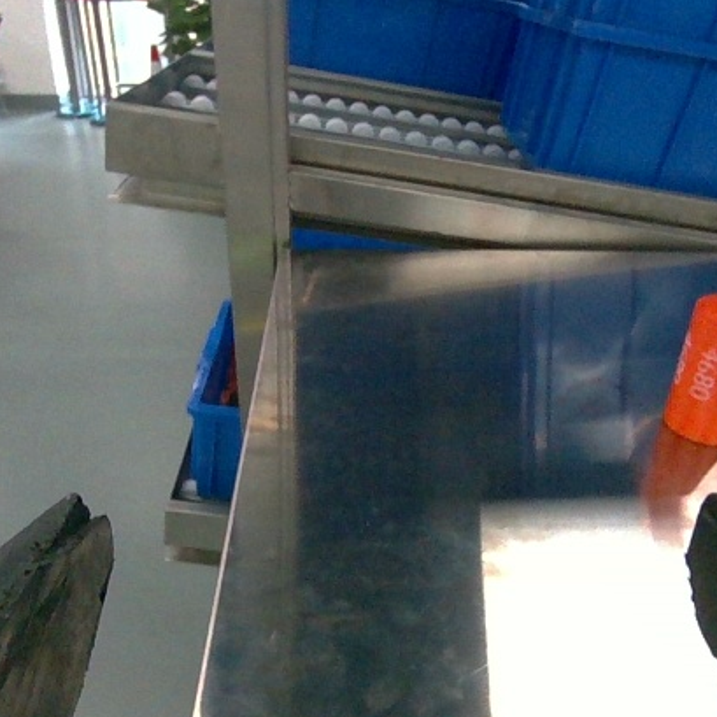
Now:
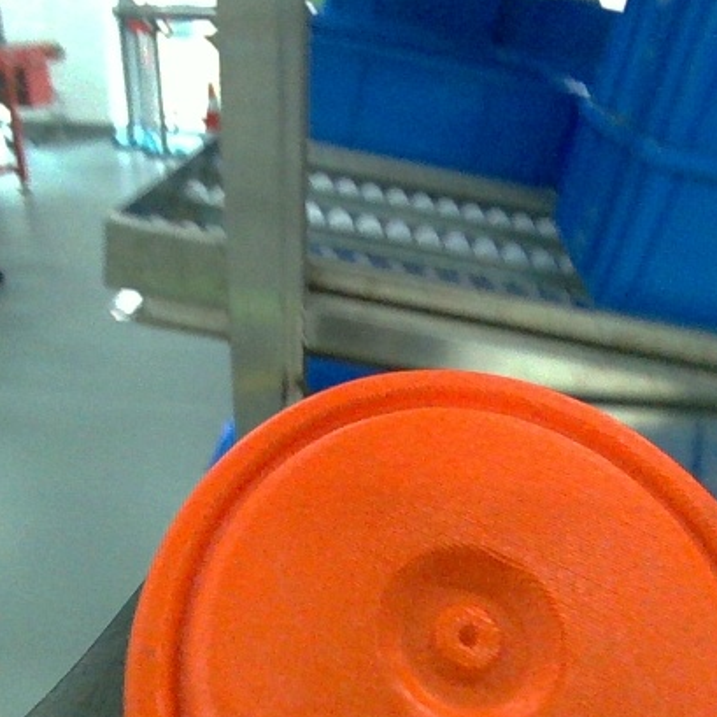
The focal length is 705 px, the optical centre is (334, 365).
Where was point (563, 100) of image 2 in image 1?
[504, 13]
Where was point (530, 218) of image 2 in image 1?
[478, 122]
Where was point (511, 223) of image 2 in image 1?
[462, 125]
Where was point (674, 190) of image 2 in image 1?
[602, 62]
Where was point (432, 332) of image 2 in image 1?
[399, 191]
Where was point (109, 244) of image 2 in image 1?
[109, 126]
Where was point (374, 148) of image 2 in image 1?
[332, 67]
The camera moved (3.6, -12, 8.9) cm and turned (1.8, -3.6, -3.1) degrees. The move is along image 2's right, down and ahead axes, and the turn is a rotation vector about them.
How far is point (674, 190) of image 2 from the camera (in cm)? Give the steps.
Same point in image 1: (602, 62)
Lens distortion: small
With the camera's turn undone = (602, 62) rotated by (-1.8, 3.6, 3.1) degrees = (666, 96)
Disparity in y = 96 - 190 = -94 px
Pixels from centre = 96 - 365 = -269 px
Depth = (focal length * move down - pixels from centre * move ahead) / disparity = (705 * (-12) - (-269) * 8.9) / (-94) = (-8460 - (-2394.1)) / (-94) = -6065.9 / (-94) = 64.5 cm
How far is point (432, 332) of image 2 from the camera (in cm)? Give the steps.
Same point in image 1: (399, 191)
Lens distortion: small
With the camera's turn undone = (399, 191) rotated by (-1.8, 3.6, 3.1) degrees = (452, 218)
Disparity in y = 218 - 332 = -114 px
Pixels from centre = 218 - 365 = -147 px
Depth = (focal length * move down - pixels from centre * move ahead) / disparity = (705 * (-12) - (-147) * 8.9) / (-114) = (-8460 - (-1308.3)) / (-114) = -7151.7 / (-114) = 62.7 cm
